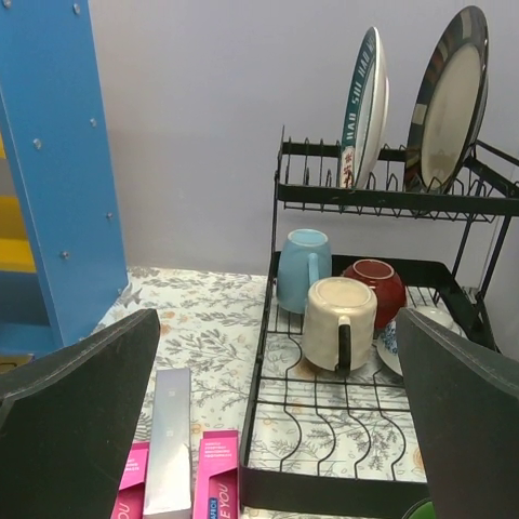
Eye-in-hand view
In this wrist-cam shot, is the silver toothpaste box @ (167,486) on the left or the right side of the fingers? left
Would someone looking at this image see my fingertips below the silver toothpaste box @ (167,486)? no
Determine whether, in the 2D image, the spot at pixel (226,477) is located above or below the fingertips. below
